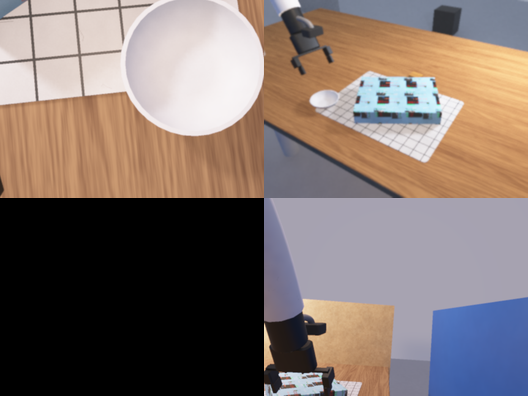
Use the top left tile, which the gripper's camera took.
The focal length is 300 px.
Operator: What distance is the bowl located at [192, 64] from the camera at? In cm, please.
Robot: Roughly 21 centimeters from the viewpoint.
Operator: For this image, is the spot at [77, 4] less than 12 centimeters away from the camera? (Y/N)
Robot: N.
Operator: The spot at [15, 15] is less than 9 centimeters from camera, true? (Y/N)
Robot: N.
